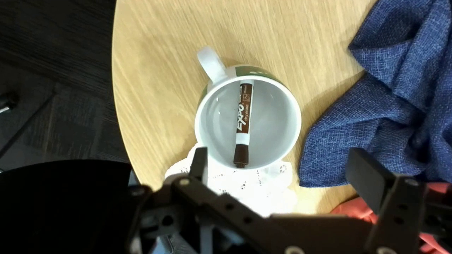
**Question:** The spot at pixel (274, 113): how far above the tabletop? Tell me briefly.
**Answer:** It's 1.1 in up.

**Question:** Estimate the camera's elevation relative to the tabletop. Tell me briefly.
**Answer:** The camera is at 13.5 in.

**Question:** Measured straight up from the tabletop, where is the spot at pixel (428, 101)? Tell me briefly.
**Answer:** It's 1.0 in up.

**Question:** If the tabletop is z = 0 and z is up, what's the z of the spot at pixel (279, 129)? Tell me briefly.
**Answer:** Its height is 2.0 in.

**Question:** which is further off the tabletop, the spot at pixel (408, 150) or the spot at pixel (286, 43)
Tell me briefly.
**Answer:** It's the spot at pixel (408, 150).

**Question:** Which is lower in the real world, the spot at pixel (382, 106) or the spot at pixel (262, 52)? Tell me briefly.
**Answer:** It's the spot at pixel (262, 52).

